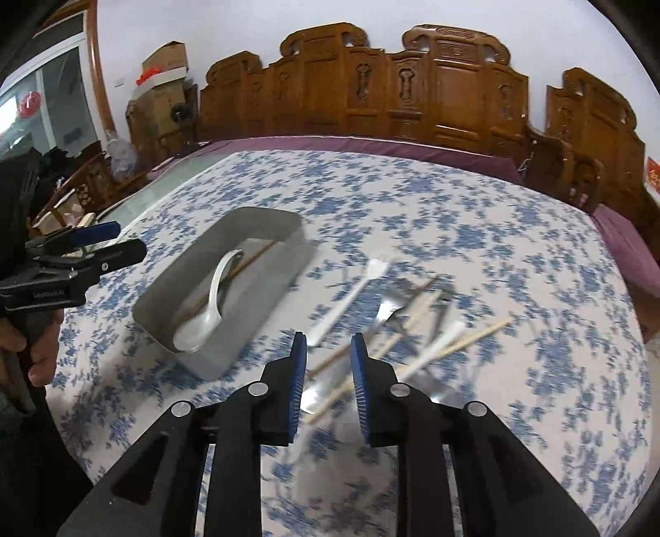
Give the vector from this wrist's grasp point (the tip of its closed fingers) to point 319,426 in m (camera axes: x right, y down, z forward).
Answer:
(-0.009, 0.080, 0.048)

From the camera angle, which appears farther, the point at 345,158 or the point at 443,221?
the point at 345,158

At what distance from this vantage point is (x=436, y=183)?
44.8 centimetres

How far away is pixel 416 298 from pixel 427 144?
1.048m

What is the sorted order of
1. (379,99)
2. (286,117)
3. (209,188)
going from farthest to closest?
(286,117)
(379,99)
(209,188)

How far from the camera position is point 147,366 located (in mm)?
220

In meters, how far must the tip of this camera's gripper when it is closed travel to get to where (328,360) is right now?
0.096

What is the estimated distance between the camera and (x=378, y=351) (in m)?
0.220

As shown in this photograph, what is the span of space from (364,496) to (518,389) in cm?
16.3

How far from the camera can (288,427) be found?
0.064m

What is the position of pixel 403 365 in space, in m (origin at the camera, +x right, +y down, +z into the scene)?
(0.066, 0.076, 0.208)

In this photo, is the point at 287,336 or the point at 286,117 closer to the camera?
the point at 287,336

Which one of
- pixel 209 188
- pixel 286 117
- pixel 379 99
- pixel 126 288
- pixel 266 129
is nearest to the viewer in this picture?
pixel 126 288

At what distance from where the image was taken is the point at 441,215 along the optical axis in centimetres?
36.6

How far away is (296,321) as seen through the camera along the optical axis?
253 millimetres

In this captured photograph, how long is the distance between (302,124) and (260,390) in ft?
4.789

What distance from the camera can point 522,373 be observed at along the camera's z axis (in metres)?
0.178

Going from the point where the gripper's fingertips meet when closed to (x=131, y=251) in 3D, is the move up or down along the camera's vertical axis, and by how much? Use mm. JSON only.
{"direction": "up", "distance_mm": 56}

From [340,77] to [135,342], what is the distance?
1.380 meters

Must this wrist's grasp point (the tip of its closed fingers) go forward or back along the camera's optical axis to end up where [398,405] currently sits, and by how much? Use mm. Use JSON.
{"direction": "back", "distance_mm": 59}

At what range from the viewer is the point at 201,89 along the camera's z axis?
1385 mm

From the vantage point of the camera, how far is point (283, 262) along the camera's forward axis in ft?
0.855

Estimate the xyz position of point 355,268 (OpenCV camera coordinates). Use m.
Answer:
(0.032, -0.012, 0.299)

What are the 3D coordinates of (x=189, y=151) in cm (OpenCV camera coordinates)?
(-97.7, -89.8, 143.6)

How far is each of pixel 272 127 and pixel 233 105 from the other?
1.323ft

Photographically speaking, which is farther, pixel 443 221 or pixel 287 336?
pixel 443 221

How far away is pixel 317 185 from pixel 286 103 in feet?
3.680
